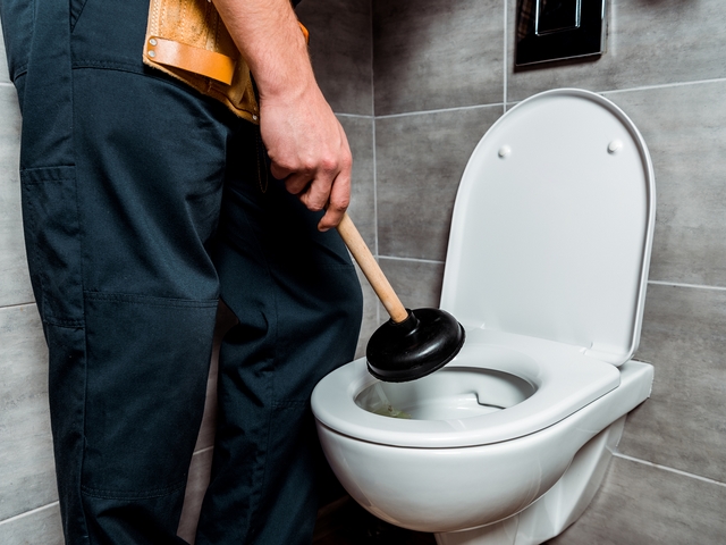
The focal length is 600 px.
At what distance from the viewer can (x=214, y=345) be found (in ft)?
3.63

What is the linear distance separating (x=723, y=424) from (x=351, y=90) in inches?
37.0

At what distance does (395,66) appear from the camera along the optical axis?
130cm

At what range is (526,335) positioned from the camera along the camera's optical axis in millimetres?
1016

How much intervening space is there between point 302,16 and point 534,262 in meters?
0.67

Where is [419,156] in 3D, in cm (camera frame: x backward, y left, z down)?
(-128, -12, -25)

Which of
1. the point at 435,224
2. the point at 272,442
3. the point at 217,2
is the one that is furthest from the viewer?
the point at 435,224

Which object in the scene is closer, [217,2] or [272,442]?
[217,2]

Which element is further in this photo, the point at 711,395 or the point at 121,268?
the point at 711,395

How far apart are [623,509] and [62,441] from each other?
0.91 meters

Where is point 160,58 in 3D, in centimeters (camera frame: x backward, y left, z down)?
(-64, 21, -23)

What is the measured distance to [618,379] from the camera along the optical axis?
83 centimetres

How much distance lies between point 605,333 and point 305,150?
56 cm

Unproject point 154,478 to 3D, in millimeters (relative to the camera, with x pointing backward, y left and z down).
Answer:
(-718, 247, 245)

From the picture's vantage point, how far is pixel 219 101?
70 centimetres

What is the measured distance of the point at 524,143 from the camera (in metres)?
1.03

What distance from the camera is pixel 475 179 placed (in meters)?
1.10

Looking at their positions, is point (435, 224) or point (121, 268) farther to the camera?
point (435, 224)

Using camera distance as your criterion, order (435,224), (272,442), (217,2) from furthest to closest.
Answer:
(435,224), (272,442), (217,2)

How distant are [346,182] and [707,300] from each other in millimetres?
612

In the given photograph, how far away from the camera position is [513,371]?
912 millimetres

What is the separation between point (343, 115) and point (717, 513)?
3.28ft

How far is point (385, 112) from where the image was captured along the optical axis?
1333mm
